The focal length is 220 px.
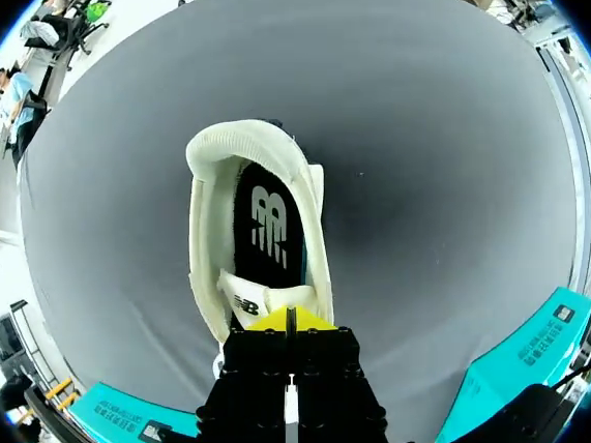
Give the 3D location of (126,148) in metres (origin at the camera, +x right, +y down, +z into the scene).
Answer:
(-0.206, -0.090, 0.198)

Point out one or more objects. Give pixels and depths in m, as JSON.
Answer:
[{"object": "dark insole", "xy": [270, 224], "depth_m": 0.156}]

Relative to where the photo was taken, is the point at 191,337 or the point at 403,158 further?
the point at 191,337

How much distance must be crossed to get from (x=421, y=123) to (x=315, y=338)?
22.2cm

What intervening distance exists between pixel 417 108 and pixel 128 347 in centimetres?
49.8

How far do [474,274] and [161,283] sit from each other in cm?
36.9

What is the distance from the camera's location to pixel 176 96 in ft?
0.628

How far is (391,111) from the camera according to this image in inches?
7.31

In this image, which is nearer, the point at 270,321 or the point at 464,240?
the point at 270,321

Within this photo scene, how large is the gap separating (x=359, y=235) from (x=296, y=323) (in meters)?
0.124

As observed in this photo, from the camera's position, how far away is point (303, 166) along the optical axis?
0.334ft

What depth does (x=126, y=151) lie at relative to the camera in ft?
0.650

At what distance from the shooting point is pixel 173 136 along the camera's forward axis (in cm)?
19.5

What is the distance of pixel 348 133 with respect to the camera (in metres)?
0.189

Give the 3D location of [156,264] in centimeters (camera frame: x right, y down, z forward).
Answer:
(-15.5, 4.8, 20.6)

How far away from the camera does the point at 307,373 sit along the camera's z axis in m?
0.062

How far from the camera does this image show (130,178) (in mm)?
200

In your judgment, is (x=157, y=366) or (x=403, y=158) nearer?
(x=403, y=158)
